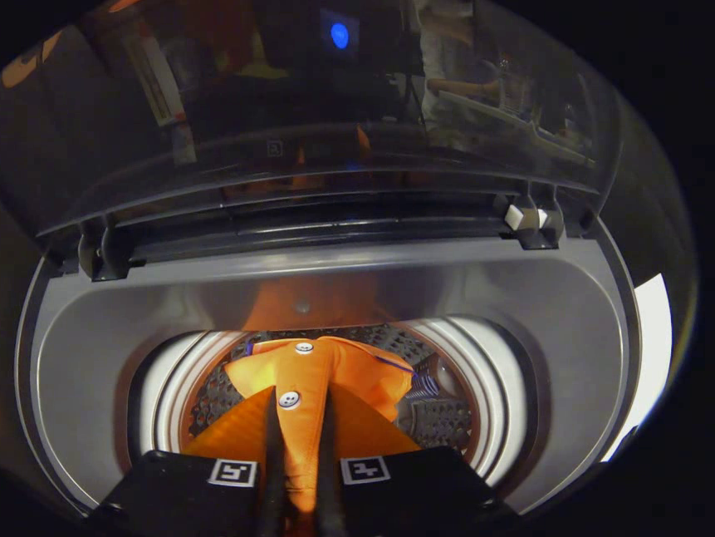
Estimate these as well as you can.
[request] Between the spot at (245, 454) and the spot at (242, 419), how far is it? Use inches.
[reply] 1.0
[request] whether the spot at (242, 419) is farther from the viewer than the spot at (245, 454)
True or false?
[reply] true
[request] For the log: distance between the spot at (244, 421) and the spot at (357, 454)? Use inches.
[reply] 2.1
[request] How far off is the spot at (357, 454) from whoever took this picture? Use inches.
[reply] 3.1
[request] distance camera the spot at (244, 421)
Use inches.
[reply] 3.6
